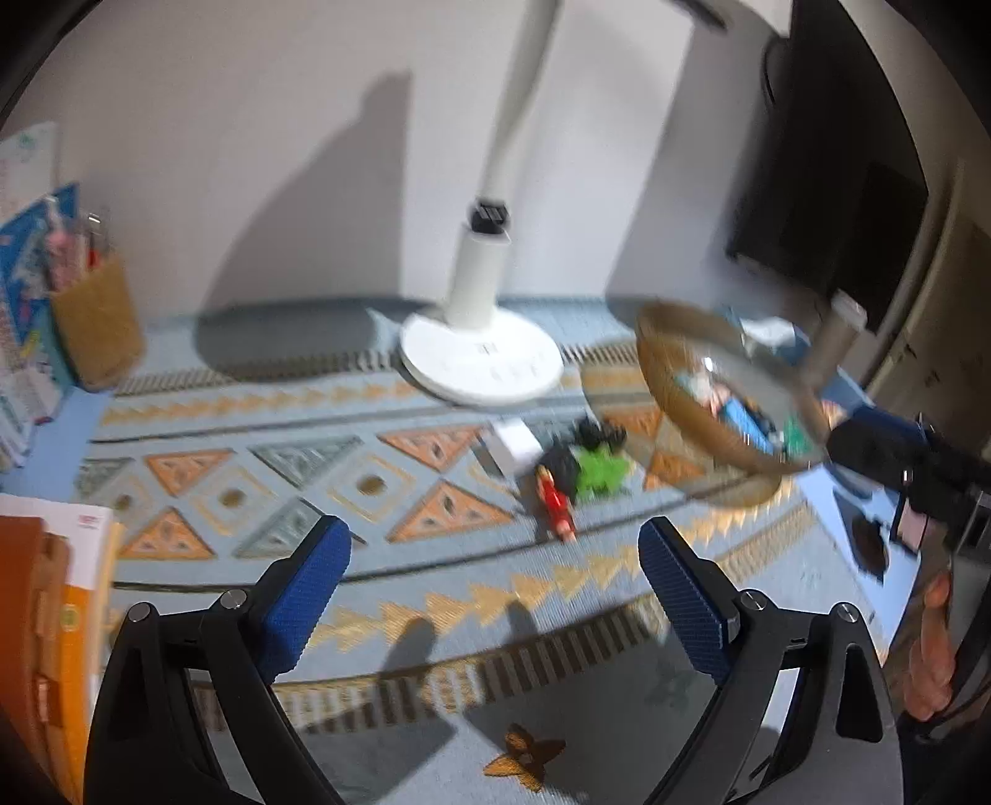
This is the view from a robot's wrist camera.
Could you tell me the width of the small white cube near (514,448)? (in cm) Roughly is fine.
3 centimetres

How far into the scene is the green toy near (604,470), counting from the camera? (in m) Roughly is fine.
0.27 metres

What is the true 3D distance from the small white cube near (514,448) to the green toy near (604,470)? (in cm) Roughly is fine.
7 centimetres

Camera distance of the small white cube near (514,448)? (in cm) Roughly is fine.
26 centimetres

